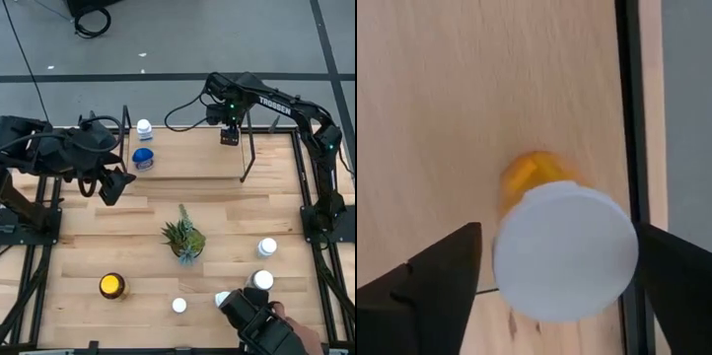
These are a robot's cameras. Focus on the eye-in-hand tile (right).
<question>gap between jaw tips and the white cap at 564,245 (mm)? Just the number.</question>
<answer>14</answer>
